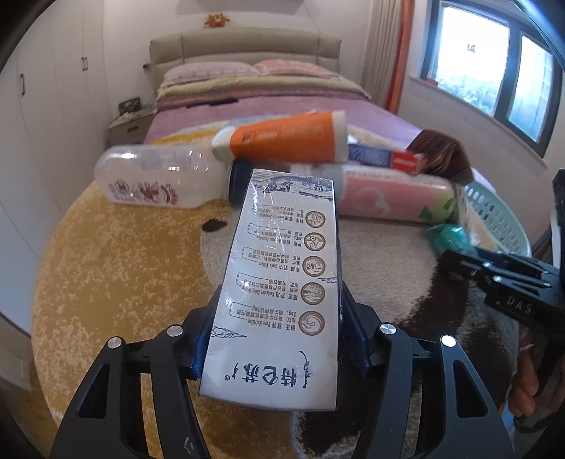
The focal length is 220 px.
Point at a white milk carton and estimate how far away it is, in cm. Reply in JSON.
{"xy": [271, 354], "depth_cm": 7.5}
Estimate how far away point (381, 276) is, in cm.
16.8
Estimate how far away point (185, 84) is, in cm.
106.7
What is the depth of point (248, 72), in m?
1.21
